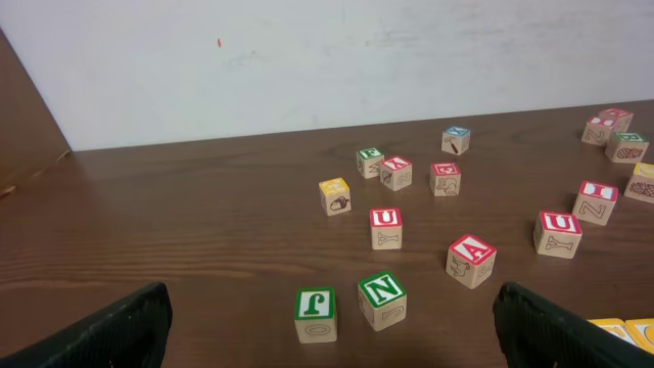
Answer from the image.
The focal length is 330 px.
(1) Measure the gap from the fingertips to the yellow-faced cube at pixel x=334, y=189.
A) 16 cm
B) 29 cm
C) 8 cm
D) 55 cm
Solution: B)
